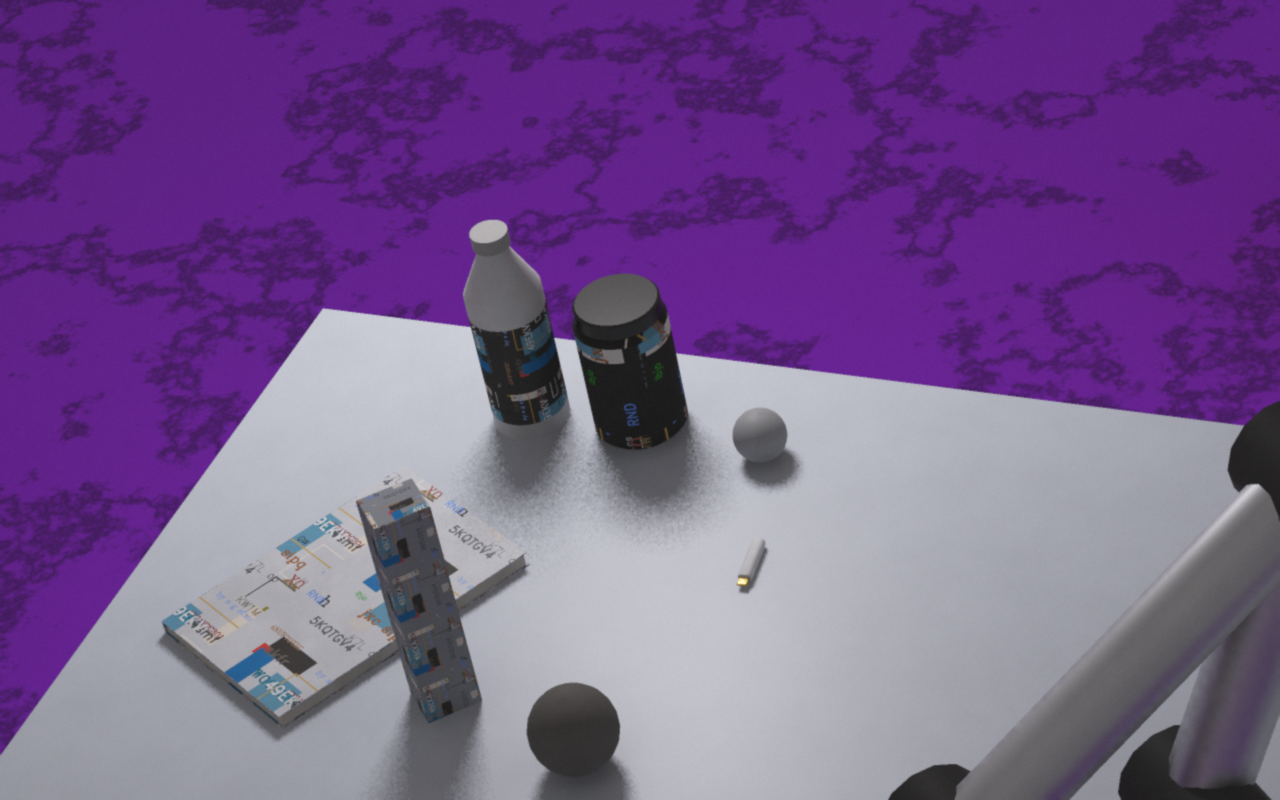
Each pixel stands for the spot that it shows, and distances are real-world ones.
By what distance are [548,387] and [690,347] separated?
161.5 centimetres

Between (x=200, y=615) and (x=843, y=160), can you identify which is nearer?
(x=200, y=615)

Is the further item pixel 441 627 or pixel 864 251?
pixel 864 251

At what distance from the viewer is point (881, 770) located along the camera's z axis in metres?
2.573

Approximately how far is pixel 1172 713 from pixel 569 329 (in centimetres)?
209.1

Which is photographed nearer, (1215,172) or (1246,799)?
(1246,799)

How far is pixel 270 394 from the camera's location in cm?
303.2

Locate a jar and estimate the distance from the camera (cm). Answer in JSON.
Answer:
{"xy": [629, 361], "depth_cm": 283.3}

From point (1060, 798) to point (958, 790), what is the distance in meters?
0.061

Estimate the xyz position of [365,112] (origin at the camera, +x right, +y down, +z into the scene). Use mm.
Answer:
(-378, -395, 5047)

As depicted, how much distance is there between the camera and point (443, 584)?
262.3 centimetres

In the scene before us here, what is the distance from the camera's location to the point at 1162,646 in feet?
7.026

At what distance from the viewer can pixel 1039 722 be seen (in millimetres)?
2164

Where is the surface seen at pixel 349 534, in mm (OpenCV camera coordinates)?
(-226, 105, 2853)

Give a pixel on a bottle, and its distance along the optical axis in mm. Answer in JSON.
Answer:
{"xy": [513, 338], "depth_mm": 2865}

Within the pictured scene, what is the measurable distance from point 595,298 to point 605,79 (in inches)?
86.35

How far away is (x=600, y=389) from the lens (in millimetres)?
2859

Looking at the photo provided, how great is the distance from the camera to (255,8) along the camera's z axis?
531.0 cm

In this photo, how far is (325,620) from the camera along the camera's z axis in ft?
9.116
